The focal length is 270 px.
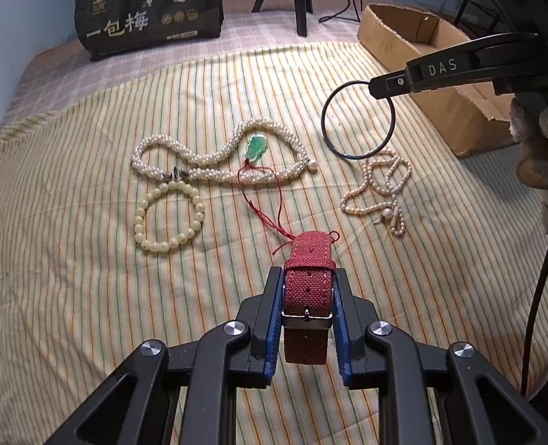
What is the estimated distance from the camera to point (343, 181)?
221mm

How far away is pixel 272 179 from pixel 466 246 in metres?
0.18

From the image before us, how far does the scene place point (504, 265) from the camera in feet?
0.62

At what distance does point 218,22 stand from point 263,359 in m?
0.41

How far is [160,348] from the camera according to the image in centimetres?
6.8

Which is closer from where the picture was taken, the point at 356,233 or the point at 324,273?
the point at 324,273

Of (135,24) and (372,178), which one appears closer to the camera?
(372,178)

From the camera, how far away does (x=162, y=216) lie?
8.04 inches

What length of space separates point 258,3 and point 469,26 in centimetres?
193.7

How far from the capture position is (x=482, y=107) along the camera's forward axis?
0.907 feet

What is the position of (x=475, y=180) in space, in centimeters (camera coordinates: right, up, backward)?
(20.8, 4.2, -22.7)

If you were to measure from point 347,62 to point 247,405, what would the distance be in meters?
0.38

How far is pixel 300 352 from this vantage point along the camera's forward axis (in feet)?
0.35

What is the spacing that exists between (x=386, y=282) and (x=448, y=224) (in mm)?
85

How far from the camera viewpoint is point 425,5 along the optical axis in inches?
52.29

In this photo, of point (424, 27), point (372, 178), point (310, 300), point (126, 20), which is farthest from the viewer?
point (424, 27)

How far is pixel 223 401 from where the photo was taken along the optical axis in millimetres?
50

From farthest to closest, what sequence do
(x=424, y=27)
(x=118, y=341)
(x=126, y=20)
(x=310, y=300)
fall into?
(x=424, y=27)
(x=126, y=20)
(x=118, y=341)
(x=310, y=300)

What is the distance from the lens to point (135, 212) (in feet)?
0.67

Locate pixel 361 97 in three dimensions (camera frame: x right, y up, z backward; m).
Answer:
(0.094, 0.138, -0.270)

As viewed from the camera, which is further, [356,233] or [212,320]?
[356,233]

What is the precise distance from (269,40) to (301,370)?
0.39 metres

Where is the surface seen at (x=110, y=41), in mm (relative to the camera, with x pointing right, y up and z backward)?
(-262, 266, -294)
